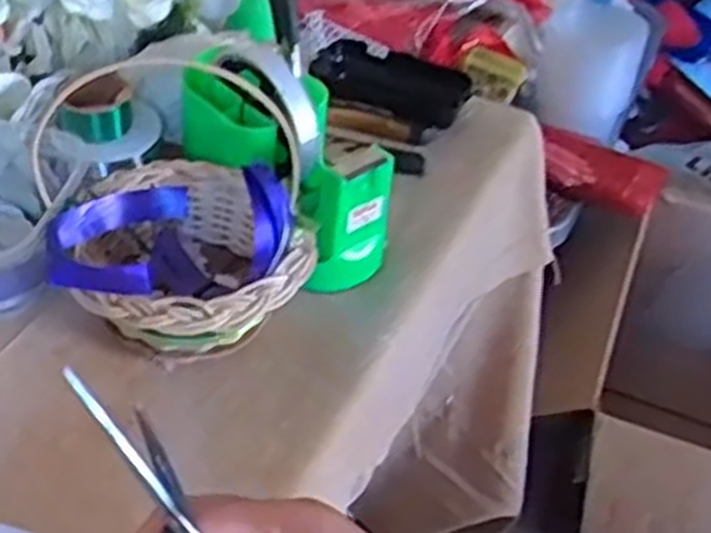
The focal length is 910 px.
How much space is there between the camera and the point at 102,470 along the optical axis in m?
0.416

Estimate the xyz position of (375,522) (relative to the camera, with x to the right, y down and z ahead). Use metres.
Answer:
(0.018, 0.238, 0.853)

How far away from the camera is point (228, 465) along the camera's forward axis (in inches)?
17.08

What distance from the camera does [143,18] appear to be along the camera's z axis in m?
0.623

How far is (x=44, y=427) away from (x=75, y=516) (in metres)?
0.057

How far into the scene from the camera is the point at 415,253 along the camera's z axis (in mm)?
557

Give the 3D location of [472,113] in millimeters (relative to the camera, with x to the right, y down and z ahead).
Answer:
(76, -102, 642)

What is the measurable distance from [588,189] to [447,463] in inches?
13.33

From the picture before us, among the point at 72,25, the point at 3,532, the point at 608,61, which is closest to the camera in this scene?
the point at 3,532

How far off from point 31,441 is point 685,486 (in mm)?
571

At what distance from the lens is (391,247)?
55.6 cm

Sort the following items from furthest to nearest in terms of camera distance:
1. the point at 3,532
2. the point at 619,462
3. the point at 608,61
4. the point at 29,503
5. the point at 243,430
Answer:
the point at 608,61 > the point at 619,462 > the point at 243,430 > the point at 29,503 > the point at 3,532

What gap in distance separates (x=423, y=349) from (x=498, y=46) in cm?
58.3

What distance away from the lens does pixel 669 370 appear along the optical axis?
1126 mm

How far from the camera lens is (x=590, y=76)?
39.91 inches

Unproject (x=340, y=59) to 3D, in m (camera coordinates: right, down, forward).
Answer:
(-0.013, -0.149, 0.675)

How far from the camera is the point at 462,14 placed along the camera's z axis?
1.021 metres

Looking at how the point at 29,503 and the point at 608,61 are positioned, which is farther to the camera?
the point at 608,61

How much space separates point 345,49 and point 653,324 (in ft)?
2.002

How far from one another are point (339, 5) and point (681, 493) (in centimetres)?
60.3

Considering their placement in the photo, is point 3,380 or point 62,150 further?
point 62,150

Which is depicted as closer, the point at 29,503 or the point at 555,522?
the point at 29,503

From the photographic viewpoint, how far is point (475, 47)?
98.7cm
